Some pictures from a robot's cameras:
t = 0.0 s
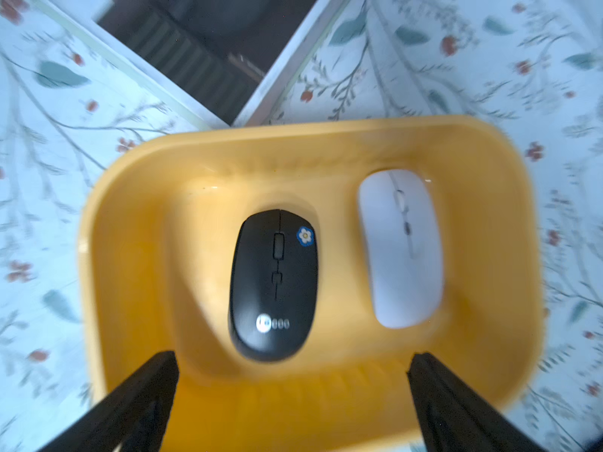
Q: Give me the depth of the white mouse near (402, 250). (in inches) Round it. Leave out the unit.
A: 7
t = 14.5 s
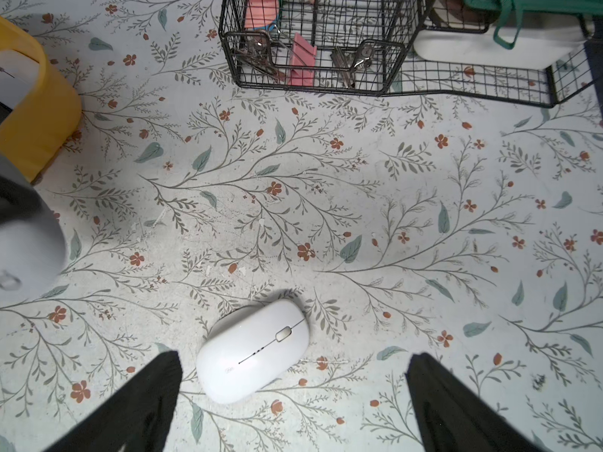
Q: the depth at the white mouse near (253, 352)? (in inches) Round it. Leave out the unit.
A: 9
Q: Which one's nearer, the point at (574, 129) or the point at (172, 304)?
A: point at (172, 304)
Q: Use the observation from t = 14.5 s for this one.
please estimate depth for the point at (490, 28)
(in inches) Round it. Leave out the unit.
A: 10
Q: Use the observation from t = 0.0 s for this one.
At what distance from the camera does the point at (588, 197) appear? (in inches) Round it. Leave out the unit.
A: 9
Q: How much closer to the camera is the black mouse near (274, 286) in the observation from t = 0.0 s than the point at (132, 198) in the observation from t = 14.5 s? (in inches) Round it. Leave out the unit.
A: 5
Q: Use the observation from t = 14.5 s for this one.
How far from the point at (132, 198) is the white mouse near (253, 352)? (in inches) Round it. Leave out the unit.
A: 8
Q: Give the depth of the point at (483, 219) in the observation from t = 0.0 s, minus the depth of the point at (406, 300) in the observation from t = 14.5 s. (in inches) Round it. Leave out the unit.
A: -4
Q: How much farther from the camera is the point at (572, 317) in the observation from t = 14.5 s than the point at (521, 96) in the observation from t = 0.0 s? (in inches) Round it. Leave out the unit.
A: 2
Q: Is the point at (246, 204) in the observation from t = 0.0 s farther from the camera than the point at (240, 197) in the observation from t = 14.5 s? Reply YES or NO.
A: NO
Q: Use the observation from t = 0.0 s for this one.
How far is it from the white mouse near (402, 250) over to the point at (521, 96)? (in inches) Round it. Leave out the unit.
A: 7
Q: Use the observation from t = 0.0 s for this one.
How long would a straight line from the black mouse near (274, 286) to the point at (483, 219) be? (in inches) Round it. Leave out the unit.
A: 6
